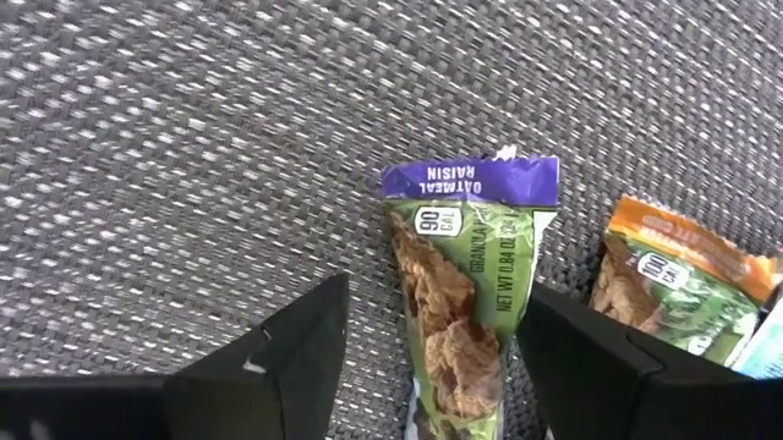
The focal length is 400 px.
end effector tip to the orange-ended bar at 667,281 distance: 62mm.
